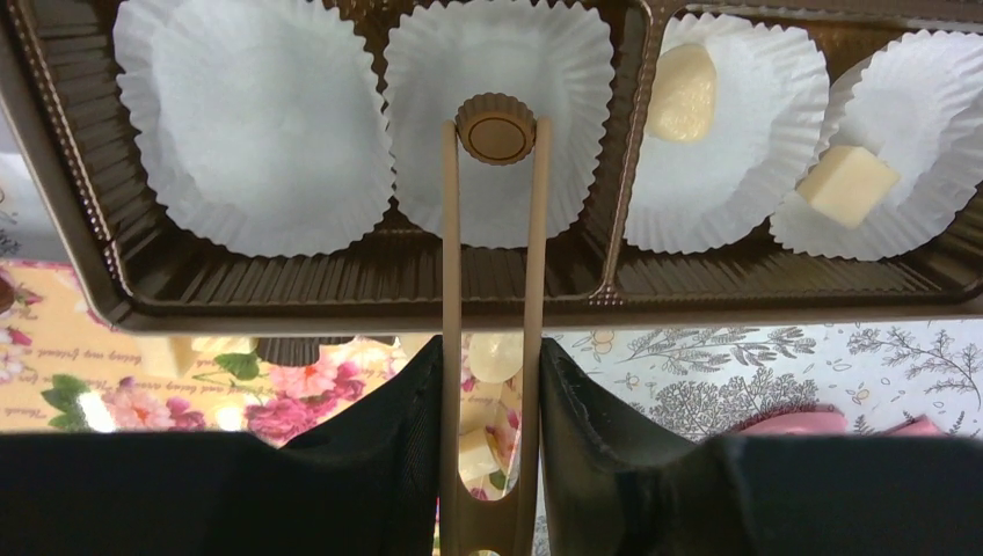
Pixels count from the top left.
Is the brown lid at x=496, y=122 nearer to the camera than the white paper cup at x=254, y=101, or the other way round?
Going with the brown lid.
width of the brown lid at x=496, y=122? Report lengths in inches.
My estimate is 0.9in.
Tell me how far it is between the brown lid at x=496, y=122 and the white paper cup at x=254, y=101. Report lengths in inches.
Just about 3.5in.
